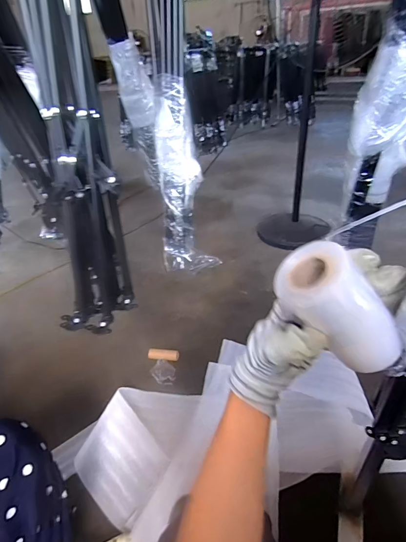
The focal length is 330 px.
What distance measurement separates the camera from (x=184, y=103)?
0.585m

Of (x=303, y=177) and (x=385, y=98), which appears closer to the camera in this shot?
(x=385, y=98)

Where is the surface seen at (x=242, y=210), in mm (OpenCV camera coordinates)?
(289, -441, 2433)

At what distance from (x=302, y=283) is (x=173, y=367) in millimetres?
967

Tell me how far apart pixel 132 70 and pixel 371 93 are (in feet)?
1.420

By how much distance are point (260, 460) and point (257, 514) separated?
0.141 feet

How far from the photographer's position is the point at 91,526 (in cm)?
76.4

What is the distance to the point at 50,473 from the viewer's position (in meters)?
0.497

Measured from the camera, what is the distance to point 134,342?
1223mm

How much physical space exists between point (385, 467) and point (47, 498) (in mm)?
799

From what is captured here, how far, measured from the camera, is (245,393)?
0.302m

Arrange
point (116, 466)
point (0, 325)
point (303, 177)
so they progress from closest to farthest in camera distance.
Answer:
point (116, 466) → point (0, 325) → point (303, 177)

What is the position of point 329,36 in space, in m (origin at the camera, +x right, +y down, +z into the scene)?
(0.528, -0.979, 1.401)

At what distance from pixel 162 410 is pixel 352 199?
30.92 inches

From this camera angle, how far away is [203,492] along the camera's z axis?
0.293m

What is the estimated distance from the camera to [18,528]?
1.487 feet

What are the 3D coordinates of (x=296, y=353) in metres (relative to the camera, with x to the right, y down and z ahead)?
(0.067, 0.059, 0.239)

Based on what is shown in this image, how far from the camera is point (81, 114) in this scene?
0.322m

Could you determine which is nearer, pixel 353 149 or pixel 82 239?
pixel 82 239

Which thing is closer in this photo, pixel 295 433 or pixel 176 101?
pixel 176 101

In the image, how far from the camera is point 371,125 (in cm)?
42.1

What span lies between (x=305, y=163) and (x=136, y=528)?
5.287 feet

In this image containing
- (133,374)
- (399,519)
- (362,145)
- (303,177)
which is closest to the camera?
(362,145)
